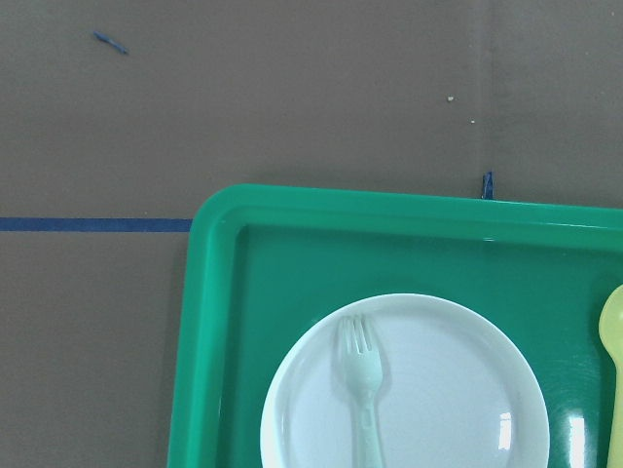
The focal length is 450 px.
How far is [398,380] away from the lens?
305 mm

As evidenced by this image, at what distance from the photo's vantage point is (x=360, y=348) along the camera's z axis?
30.3cm

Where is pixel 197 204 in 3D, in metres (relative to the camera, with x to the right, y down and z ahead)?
(-0.082, -0.023, 0.324)

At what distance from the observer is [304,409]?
1.002 feet

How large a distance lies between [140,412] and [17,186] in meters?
0.187

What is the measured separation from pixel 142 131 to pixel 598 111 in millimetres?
326

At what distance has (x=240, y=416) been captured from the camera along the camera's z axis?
0.312m

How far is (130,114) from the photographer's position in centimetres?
32.9

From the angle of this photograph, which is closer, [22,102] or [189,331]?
[189,331]

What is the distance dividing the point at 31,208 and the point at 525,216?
34.1 cm

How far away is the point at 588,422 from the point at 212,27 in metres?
0.380

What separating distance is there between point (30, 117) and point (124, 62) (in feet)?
0.262

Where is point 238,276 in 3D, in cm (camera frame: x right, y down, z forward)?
(-5.1, 2.8, 31.7)

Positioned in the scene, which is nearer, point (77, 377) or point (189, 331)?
point (189, 331)

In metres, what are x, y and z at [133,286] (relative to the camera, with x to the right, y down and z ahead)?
(-0.127, 0.036, 0.324)

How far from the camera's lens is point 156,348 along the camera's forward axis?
32.1 centimetres

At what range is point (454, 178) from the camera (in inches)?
12.60

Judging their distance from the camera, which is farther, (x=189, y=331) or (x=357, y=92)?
(x=357, y=92)

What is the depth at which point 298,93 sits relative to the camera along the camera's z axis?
1.069 ft

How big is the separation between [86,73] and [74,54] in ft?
0.057

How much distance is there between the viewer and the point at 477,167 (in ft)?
1.049
